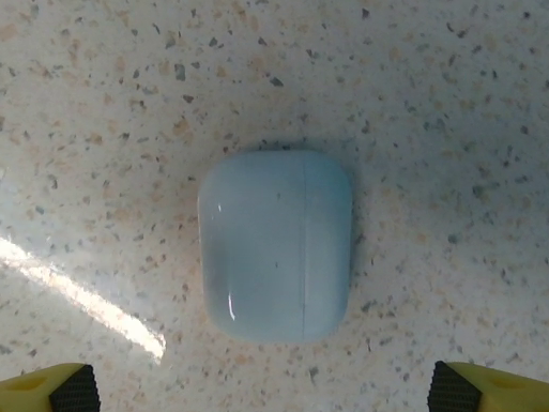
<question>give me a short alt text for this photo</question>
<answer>a small pale case with rounded corners rests on a speckled surface, with a streak of bright light to its left and yellow and black gripper tips at the bottom corners.</answer>
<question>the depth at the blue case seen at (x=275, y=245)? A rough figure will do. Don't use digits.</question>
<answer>one hundred seventeen millimetres</answer>
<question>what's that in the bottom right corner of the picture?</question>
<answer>it's one of the gripper's fingertips, yellow with a dark ridged pad.</answer>
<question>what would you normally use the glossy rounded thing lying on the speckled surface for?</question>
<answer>it looks like an earbud case, which is used to store and charge wireless earbuds.</answer>
